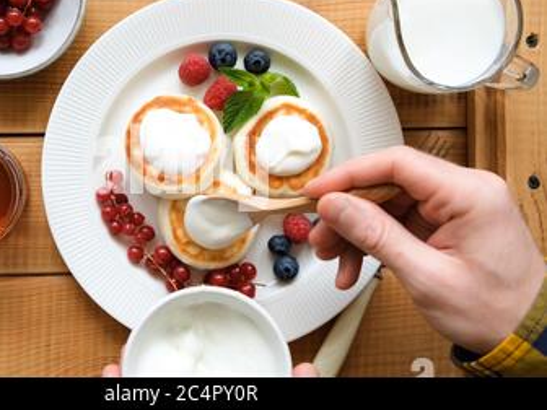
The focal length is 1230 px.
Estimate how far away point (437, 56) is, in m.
0.83
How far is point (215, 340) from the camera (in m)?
0.81
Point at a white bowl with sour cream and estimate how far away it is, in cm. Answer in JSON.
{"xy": [207, 339], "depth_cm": 80.5}
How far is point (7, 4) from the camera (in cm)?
85.3
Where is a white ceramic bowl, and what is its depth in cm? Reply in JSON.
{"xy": [201, 298], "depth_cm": 79.3}
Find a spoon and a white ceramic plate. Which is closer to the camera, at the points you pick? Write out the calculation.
Spoon: pixel (298, 202), depth ≈ 79.2 cm
White ceramic plate: pixel (157, 72), depth ≈ 87.6 cm
Compare the depths: 79.2 < 87.6
Closer to the camera: spoon
